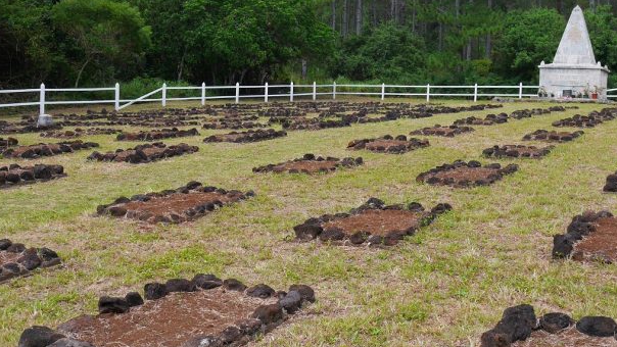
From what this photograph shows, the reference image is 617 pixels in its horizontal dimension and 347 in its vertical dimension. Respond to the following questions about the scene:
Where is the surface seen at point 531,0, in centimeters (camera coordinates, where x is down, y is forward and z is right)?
(-1805, 6950, 2328)

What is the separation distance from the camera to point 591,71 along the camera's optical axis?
37750 mm

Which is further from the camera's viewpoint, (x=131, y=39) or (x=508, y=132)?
(x=131, y=39)

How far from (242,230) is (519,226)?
123 inches

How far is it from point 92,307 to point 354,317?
1.95 metres

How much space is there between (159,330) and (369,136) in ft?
45.6

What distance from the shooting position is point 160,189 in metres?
10.2

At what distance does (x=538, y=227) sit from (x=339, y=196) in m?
2.95

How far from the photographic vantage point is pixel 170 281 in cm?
537

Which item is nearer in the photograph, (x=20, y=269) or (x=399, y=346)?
(x=399, y=346)

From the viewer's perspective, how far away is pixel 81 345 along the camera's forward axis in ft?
13.4

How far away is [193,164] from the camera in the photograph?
12904 millimetres

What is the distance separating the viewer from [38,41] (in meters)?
28.6

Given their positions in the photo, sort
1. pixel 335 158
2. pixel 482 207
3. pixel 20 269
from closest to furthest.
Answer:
pixel 20 269 → pixel 482 207 → pixel 335 158

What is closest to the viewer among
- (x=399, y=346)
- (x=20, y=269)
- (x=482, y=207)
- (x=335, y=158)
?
(x=399, y=346)

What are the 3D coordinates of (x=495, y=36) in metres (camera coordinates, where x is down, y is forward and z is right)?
(-12.45, 60.66, 17.00)

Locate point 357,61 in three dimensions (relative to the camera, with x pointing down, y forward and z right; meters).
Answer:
(-8.61, 51.98, 3.75)

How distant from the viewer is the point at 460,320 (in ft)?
15.7

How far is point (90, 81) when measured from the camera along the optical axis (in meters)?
33.8

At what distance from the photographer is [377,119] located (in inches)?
907

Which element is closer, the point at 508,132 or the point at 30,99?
the point at 508,132

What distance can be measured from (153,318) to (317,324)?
111 centimetres

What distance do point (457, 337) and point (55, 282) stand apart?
332 cm
